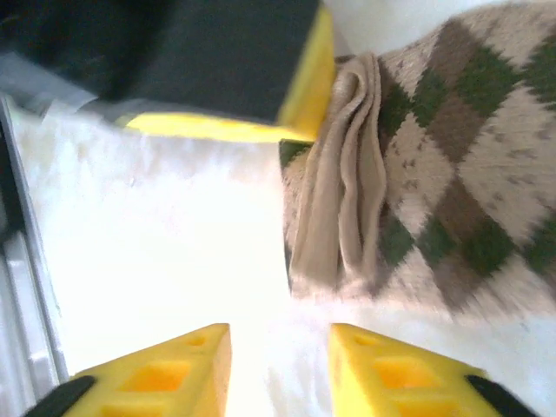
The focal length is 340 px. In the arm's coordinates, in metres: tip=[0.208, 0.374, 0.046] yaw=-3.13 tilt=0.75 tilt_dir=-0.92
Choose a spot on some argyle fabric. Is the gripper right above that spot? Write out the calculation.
Argyle fabric: pixel (466, 243)
Spot straight below the gripper: (327, 319)
Offset right in the image ≈ 0.046 m
Offset up in the image ≈ 0.025 m
Image right, in the arm's axes = (cos(yaw), sin(yaw)) = (cos(-3.13), sin(-3.13)) = (-1.000, -0.012)
Image up, in the arm's axes = (-sin(yaw), cos(yaw)) = (0.012, -1.000)
Move = offset right × image right + offset up × image up = 0.046 × (-1.000, -0.012) + 0.025 × (0.012, -1.000) = (-0.046, -0.026) m
New position = tip + move = (0.208, 0.374) + (-0.046, -0.026) = (0.162, 0.348) m
Distance to move = √((-0.046)² + (-0.026)²) = 0.053 m
Lined up (within 0.02 m)? 0.053 ≥ 0.02, so no
